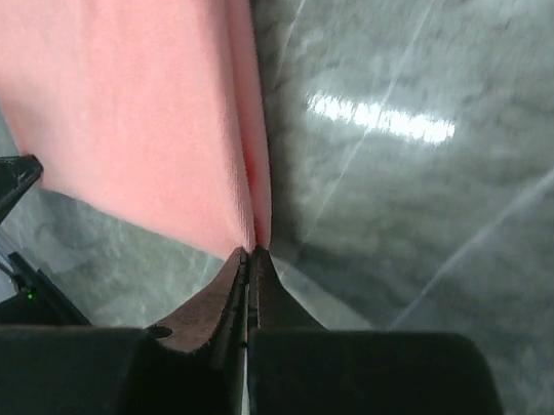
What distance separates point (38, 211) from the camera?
Roughly 37.1 cm
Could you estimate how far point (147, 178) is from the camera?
Roughly 18.3 cm
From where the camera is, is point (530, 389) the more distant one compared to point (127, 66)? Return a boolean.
False
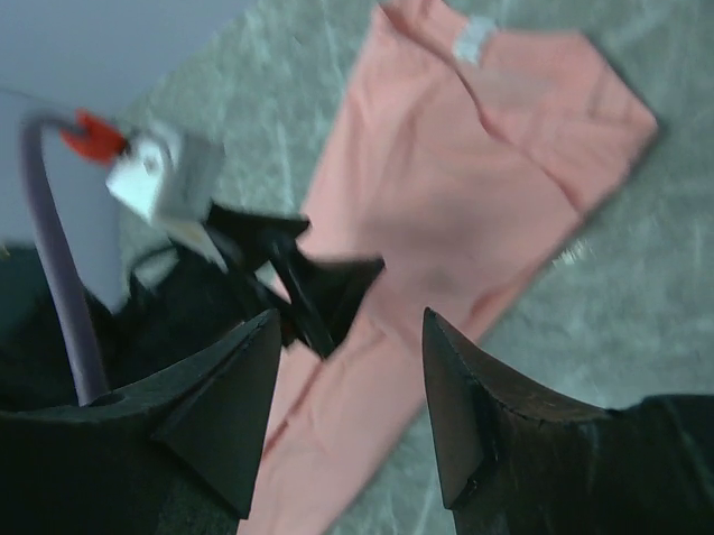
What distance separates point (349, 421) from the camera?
Roughly 43.1 cm
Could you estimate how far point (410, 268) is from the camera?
Roughly 38.7 cm
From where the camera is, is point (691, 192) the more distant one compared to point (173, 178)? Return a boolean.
True
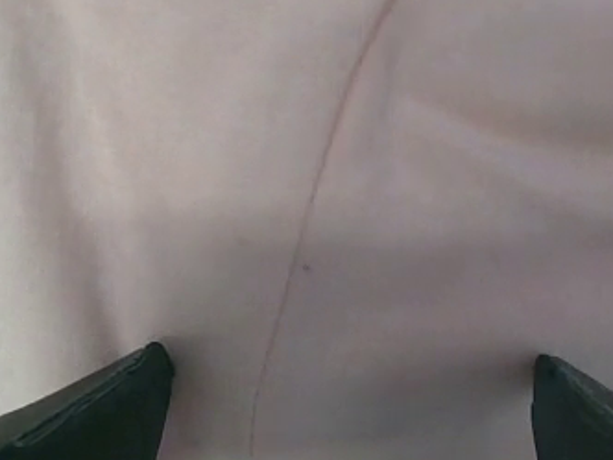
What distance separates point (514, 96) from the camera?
Roughly 14.3 cm
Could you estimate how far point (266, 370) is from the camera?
Roughly 14.9 cm
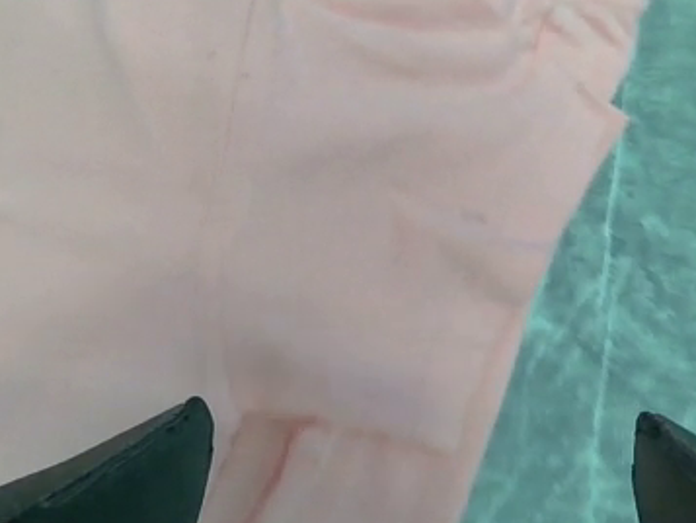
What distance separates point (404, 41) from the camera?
Roughly 32.5 cm
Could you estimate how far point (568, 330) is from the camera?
Roughly 35.5 cm
